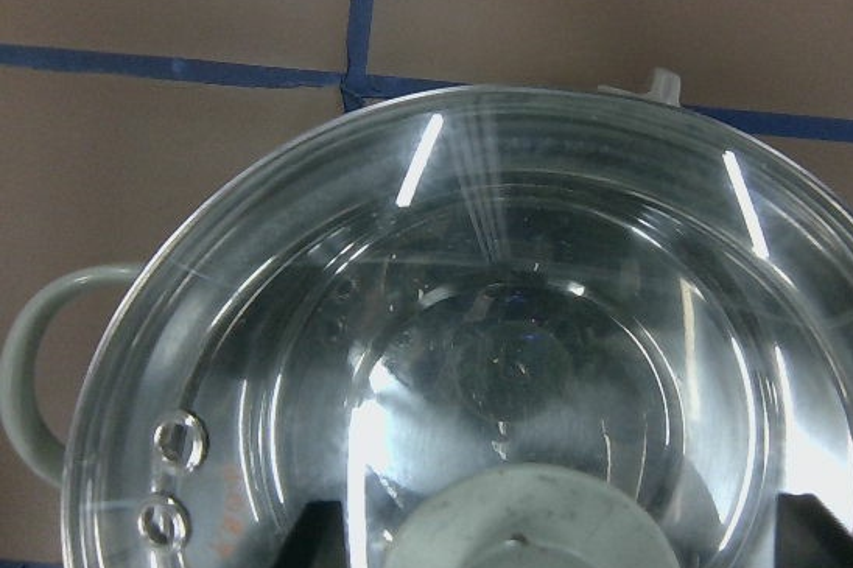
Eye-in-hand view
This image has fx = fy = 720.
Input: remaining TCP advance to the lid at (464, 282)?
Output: The lid at (464, 282) is 8.4 cm ahead.
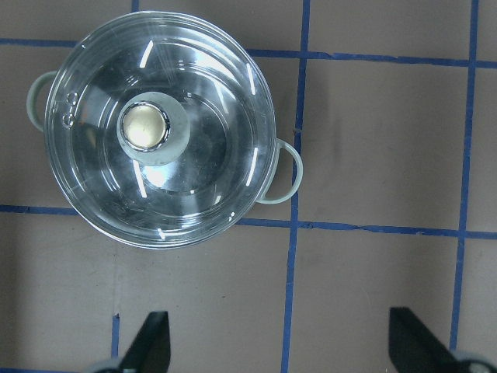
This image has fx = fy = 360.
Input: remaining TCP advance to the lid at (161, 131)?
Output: The lid at (161, 131) is 16.2 cm ahead.
